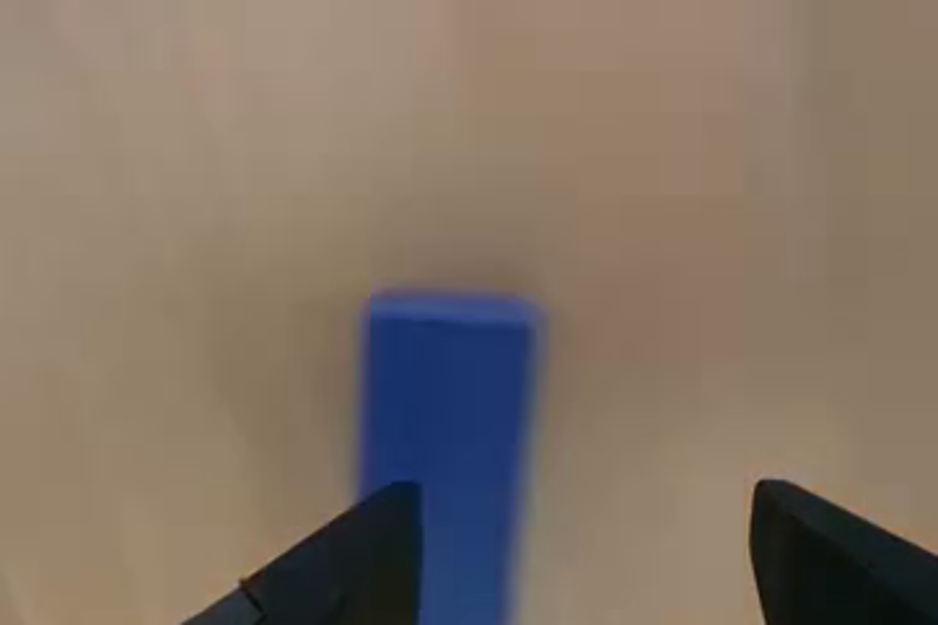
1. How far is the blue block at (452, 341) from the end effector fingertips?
It's 43 millimetres.
